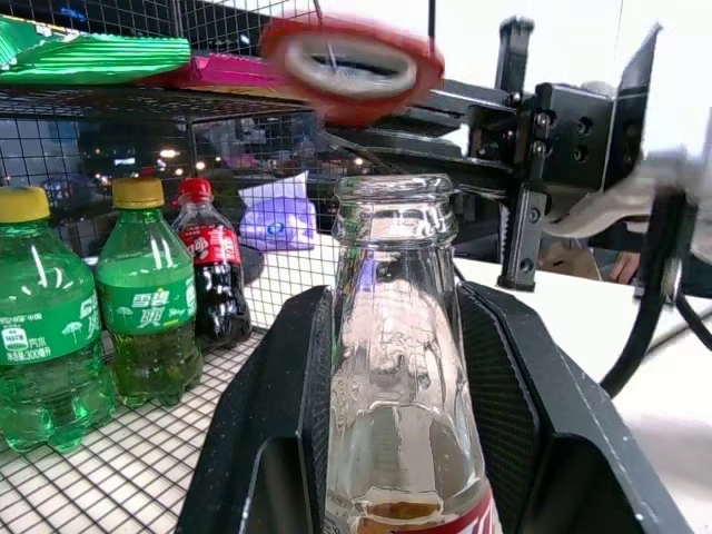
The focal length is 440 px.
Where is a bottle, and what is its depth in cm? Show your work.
Location: (56, 378)
Edge pixels: (57, 237), (57, 450)
Size in pixels = 450 - 237 = 213 px
Real size: about 13.5 cm
Depth = focal length * real size / size in pixels = 440 * 13.5 / 213 = 27.9 cm
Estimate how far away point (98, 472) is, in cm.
25.6
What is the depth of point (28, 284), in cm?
24.5
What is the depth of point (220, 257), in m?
0.390
